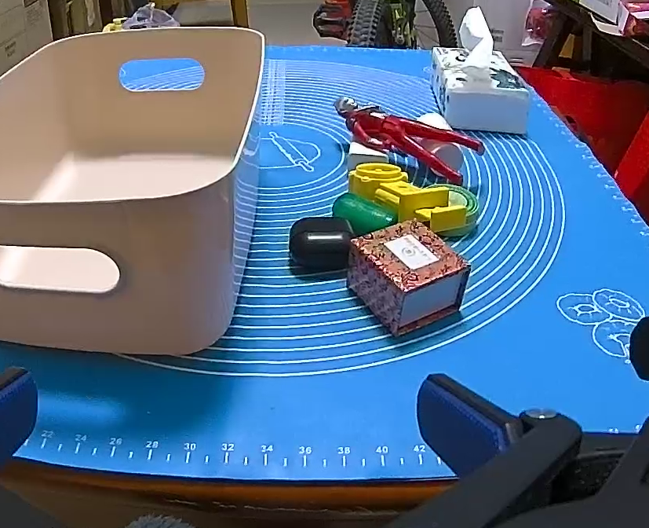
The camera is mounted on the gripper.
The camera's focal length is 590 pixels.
Q1. Give me the range from the camera to point (114, 193).
A1. 47.6 centimetres

Q2. Distance, point (603, 318) to point (93, 255)?
A2. 37.1 centimetres

Q3. what depth is point (542, 263) at
A3. 42.4 centimetres

Q4. quick q: point (603, 318) under 20 centimetres from the cam? Answer yes or no.
A4. No

Q5. What is the depth separation between point (424, 325) and point (178, 129), the farther of the two?
A5. 16.3 centimetres

